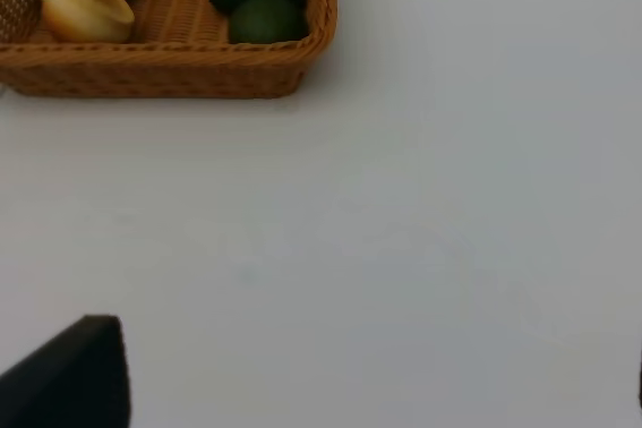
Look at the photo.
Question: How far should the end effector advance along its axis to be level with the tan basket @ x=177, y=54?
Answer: 39.3 cm

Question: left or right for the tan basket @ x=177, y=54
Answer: Left

